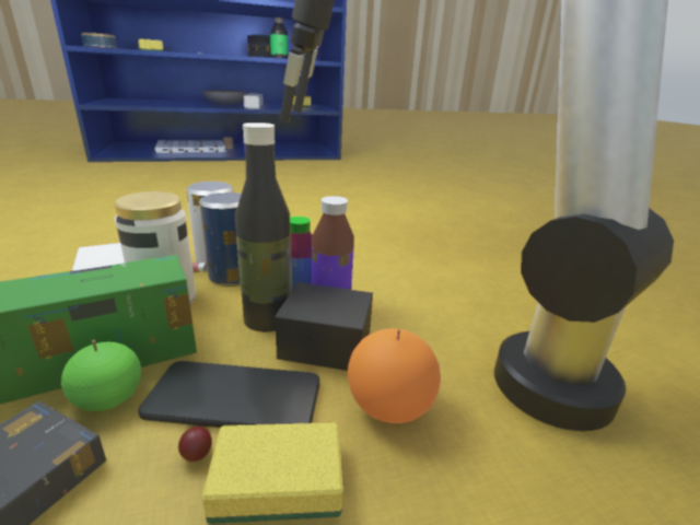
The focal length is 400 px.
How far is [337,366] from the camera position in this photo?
0.42 metres

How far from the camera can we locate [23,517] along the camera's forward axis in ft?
0.85

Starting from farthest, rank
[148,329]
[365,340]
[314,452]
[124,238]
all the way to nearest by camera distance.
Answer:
[124,238] → [148,329] → [365,340] → [314,452]

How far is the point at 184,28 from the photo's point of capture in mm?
1412

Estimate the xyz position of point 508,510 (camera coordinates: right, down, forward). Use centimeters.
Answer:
(11.5, 18.0, 29.0)

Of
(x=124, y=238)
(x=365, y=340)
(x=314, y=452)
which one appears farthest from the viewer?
(x=124, y=238)

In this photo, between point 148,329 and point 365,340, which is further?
point 148,329

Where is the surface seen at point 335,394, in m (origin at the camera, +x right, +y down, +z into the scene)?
(-0.014, 0.128, 0.387)

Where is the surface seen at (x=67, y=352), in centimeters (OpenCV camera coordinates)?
(-26.0, 8.3, 36.6)

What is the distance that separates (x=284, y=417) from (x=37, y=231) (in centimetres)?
65.6

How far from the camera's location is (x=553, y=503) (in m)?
0.30

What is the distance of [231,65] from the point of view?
1.50 metres

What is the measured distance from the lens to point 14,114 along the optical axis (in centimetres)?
219.4

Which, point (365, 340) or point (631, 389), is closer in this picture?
point (365, 340)

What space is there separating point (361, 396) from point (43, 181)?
109.5 cm

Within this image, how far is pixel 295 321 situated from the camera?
0.40 metres

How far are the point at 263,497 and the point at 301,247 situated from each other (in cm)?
29.8

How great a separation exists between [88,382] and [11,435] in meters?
0.06

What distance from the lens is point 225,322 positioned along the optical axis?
0.49m

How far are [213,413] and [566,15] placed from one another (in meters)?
0.43

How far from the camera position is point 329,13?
55.6cm

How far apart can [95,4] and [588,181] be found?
164.3 cm
